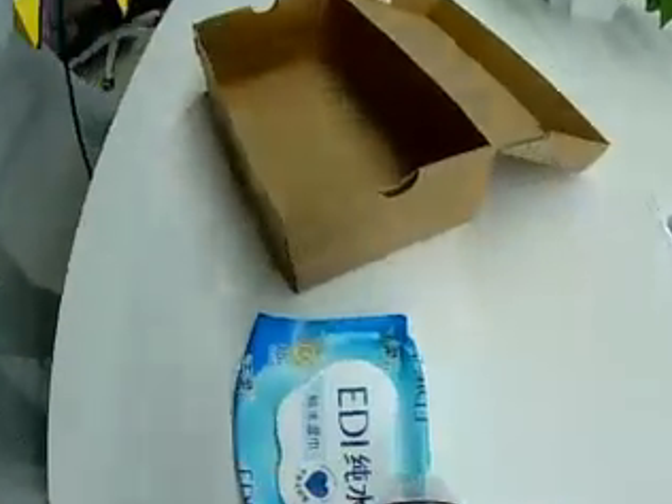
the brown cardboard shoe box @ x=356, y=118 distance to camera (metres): 0.431
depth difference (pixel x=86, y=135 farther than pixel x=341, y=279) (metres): 0.111
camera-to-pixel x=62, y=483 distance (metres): 0.267
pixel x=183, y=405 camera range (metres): 0.296
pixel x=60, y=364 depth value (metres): 0.319
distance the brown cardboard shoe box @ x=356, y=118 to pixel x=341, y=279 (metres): 0.179
